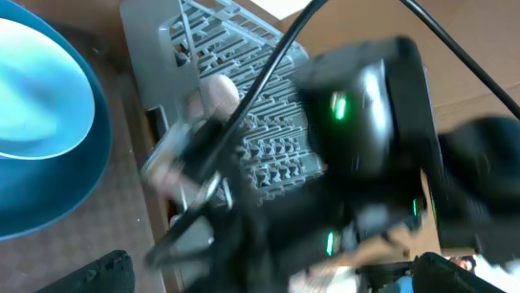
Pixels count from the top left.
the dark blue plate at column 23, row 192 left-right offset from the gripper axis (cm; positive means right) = -22
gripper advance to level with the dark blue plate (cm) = 16
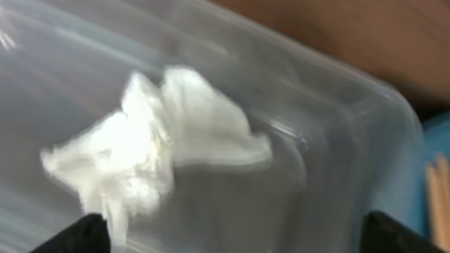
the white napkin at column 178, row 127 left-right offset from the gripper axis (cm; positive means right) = -3
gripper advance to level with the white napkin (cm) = 13
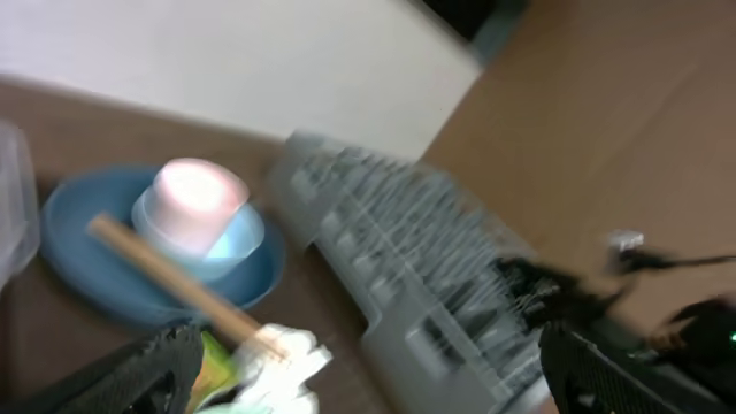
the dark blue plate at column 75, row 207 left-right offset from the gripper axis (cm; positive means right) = -26
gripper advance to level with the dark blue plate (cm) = 22
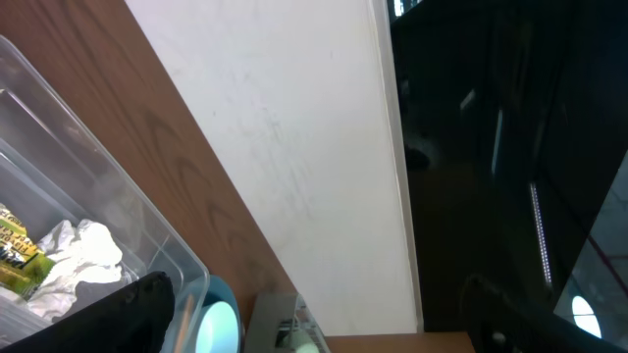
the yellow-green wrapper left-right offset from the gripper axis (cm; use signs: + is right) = -25
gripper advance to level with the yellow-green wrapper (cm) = 14
